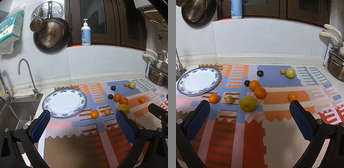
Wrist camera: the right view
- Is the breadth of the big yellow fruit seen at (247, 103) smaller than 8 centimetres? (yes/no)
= yes
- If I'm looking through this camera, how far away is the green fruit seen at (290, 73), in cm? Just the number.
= 40.9
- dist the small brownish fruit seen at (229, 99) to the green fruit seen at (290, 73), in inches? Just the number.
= 11.2
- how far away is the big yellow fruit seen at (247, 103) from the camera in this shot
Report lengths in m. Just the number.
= 0.261
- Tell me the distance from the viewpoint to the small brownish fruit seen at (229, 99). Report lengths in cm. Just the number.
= 29.5
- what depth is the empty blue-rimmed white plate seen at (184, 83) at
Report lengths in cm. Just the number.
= 38.0
